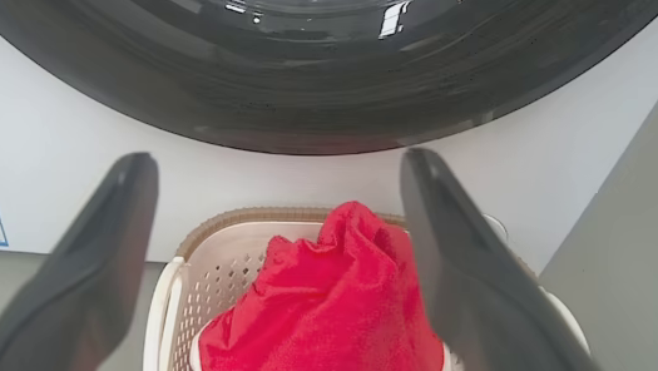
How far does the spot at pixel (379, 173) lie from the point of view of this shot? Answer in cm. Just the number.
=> 53.7
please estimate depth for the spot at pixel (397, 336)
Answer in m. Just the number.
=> 0.461
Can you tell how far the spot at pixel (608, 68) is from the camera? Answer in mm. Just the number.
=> 449
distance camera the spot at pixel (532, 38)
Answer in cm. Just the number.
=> 41.7
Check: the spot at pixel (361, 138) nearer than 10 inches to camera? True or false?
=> False.
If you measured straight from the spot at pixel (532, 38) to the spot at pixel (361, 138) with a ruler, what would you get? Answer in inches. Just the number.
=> 5.4
